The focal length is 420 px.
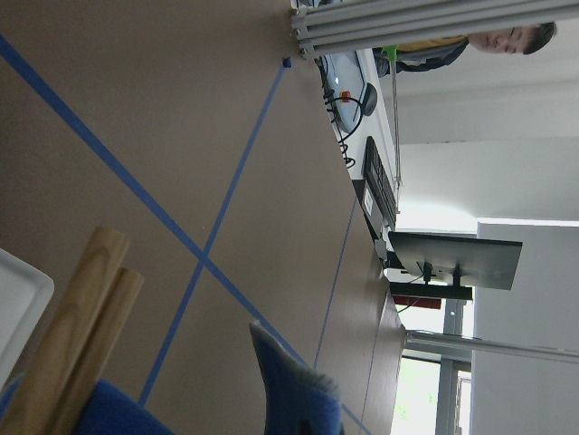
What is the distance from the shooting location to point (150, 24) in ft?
1.226

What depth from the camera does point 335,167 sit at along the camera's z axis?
0.820 m

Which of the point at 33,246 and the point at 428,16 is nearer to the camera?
the point at 33,246

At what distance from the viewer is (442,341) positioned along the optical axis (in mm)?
1468

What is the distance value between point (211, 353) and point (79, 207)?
23.3cm

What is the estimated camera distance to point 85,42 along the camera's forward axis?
1.032ft

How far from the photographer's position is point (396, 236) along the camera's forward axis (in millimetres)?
1134

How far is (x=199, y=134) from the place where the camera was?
0.439 m

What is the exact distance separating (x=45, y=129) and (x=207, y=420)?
34.4cm

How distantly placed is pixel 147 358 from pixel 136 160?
17.7cm

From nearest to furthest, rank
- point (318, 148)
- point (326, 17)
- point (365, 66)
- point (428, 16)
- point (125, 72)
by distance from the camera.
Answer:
point (125, 72) < point (428, 16) < point (326, 17) < point (318, 148) < point (365, 66)

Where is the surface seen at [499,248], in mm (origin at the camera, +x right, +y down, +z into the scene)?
(516, 71, 1035)

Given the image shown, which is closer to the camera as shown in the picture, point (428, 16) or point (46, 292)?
point (46, 292)

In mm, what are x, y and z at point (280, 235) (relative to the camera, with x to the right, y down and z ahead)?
(-13, 22, 617)

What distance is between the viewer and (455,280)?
50.04 inches

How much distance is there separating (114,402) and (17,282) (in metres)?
0.145

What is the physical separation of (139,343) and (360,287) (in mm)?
699

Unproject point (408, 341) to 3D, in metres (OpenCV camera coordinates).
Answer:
(0.426, 0.435, 1.512)

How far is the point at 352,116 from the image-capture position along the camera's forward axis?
3.775 feet

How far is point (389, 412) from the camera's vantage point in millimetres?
1336

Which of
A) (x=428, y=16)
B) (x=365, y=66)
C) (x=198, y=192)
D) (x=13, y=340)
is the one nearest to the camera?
(x=13, y=340)

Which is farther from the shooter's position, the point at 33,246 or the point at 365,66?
the point at 365,66

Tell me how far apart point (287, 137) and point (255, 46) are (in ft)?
0.456
